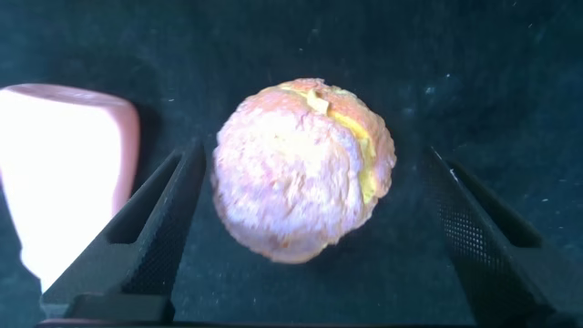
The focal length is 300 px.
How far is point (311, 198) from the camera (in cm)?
9.7
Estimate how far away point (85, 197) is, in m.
0.127
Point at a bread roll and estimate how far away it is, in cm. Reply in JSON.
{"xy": [305, 169], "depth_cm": 9.3}
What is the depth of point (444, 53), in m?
0.129
